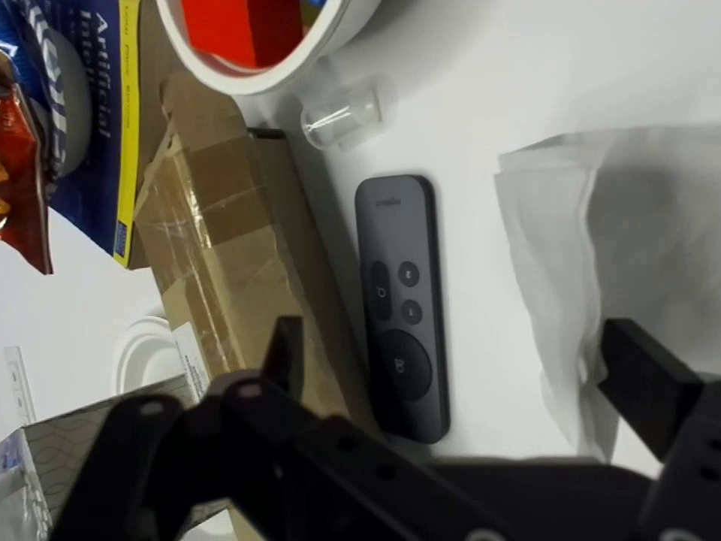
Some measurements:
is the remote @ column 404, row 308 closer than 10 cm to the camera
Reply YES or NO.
NO
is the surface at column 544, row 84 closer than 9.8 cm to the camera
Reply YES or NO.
NO
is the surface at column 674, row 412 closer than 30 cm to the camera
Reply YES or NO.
YES
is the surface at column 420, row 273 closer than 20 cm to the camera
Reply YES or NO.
NO
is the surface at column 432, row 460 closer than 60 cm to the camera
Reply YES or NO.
YES
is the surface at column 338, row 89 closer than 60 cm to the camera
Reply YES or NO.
YES
